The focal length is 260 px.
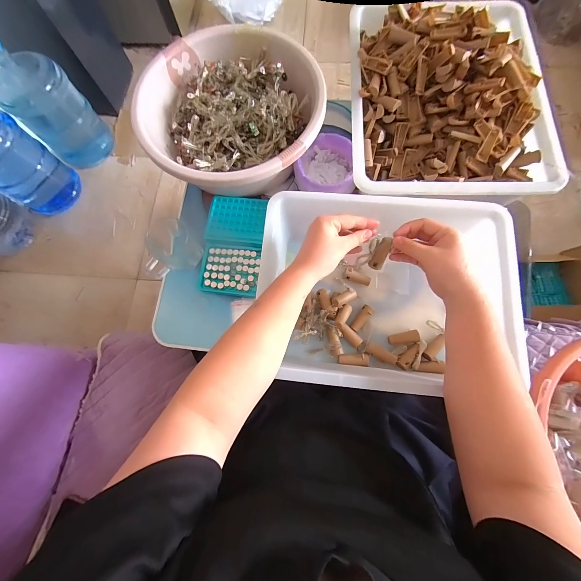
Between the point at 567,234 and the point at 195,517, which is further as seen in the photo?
the point at 567,234

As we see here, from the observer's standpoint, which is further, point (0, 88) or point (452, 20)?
point (0, 88)

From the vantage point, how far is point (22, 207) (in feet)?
3.498

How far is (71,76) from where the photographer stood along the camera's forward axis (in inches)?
43.21

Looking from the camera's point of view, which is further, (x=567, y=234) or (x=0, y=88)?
(x=567, y=234)

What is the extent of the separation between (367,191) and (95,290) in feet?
3.753

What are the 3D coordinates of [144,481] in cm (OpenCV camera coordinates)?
(-11.8, 15.5, 21.3)

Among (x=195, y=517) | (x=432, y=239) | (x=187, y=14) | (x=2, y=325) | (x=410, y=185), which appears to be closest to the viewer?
(x=195, y=517)

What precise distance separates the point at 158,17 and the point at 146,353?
1.631 meters

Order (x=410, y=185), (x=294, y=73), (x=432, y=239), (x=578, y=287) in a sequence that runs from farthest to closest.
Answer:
(x=578, y=287) > (x=294, y=73) > (x=410, y=185) > (x=432, y=239)

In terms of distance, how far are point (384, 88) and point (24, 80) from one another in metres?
1.296

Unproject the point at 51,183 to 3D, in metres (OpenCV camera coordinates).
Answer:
(-1.019, -0.455, 1.120)

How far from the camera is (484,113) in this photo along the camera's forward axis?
0.415m

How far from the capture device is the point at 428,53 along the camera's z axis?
425 millimetres

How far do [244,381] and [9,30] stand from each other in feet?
5.303

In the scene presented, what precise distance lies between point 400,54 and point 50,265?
1.380m

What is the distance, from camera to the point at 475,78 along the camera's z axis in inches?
16.82

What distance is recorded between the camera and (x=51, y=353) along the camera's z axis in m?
0.500

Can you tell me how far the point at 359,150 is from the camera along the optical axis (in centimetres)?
42.8

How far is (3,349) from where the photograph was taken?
1.413ft

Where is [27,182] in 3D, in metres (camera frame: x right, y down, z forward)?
(-1.047, -0.430, 1.046)

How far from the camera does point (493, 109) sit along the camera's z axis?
1.351 ft

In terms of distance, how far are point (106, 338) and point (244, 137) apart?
0.503 meters
